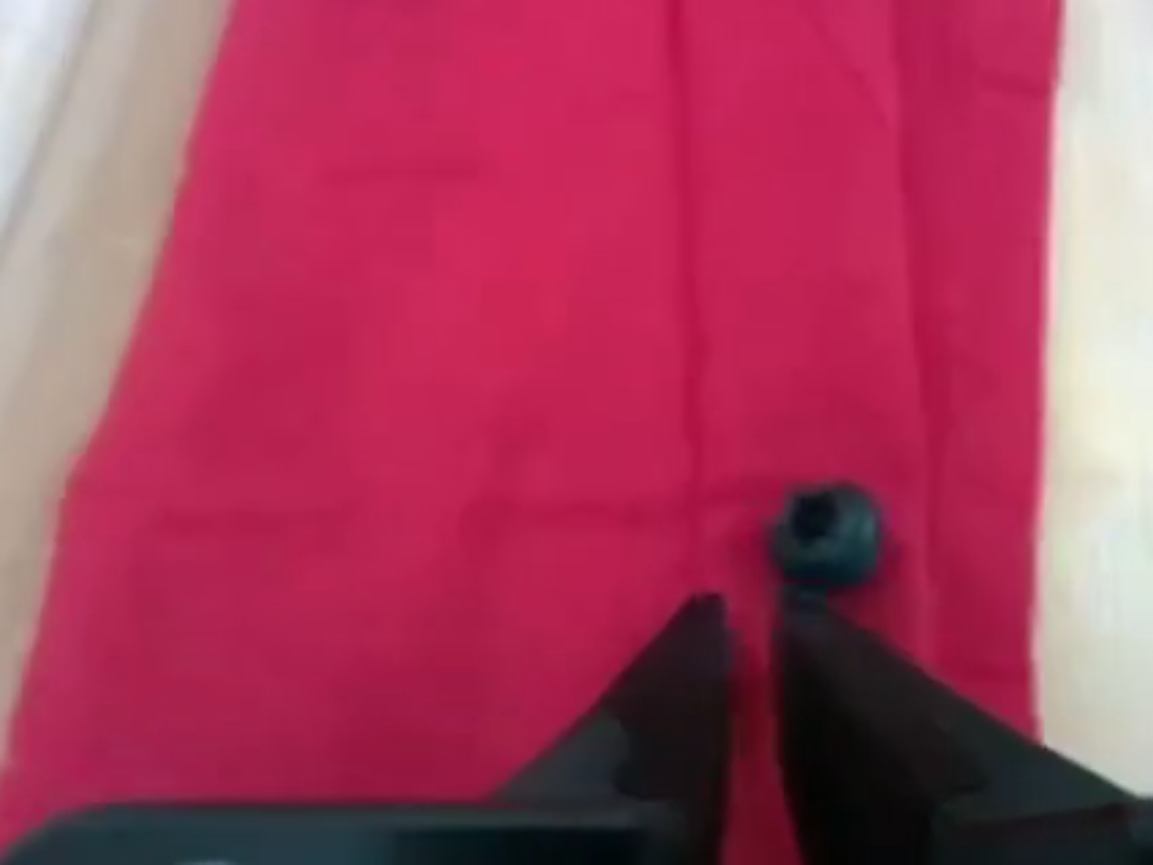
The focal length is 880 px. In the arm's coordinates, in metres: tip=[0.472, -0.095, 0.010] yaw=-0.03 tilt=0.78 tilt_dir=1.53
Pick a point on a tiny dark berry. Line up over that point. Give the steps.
Tiny dark berry: at (825, 531)
Going straight down, the gripper lands at: (738, 640)
Error right in the image ≈ 0.011 m
Error up in the image ≈ 0.012 m
Image right, in the arm's axes = (cos(yaw), sin(yaw)) = (cos(-0.03), sin(-0.03)) = (1.000, -0.030)
Image up, in the arm's axes = (-sin(yaw), cos(yaw)) = (0.030, 1.000)
Move = error right × image right + error up × image up = 0.011 × (1.000, -0.030) + 0.012 × (0.030, 1.000) = (0.011, 0.012) m
Target = tip + move = (0.472, -0.095) + (0.011, 0.012) = (0.483, -0.083) m
Length of the move = √(0.011² + 0.012²) = 0.016 m
Already lined up (within 0.02 m)? 0.016 < 0.02, so yes
